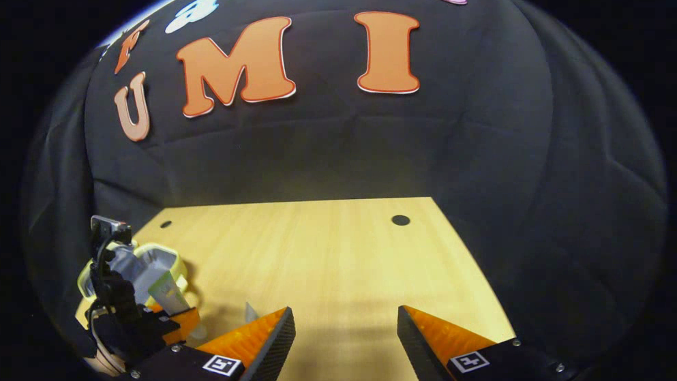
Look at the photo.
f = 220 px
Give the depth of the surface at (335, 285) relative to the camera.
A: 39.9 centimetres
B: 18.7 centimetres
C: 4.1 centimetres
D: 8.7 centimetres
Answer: A
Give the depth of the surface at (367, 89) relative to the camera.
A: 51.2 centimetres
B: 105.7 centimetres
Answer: A
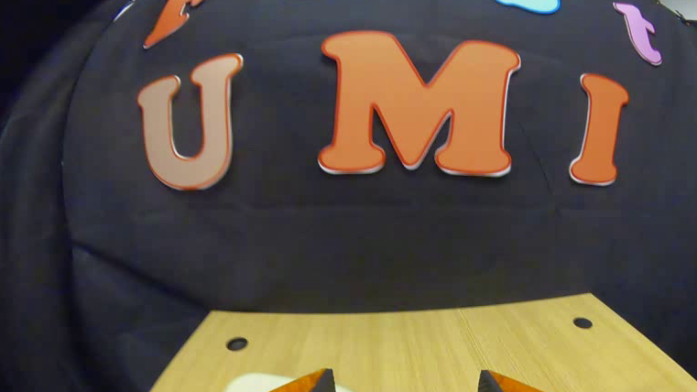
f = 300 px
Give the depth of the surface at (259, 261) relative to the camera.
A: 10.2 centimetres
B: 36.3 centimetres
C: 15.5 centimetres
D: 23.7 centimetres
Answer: B
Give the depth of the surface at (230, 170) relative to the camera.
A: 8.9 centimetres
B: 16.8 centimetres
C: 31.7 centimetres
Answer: C
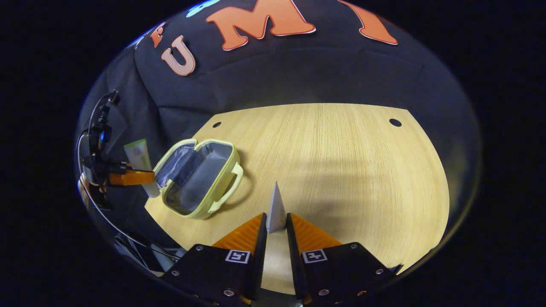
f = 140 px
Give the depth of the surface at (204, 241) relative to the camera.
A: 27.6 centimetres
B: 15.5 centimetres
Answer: A
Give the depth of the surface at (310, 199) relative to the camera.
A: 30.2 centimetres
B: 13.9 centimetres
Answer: A
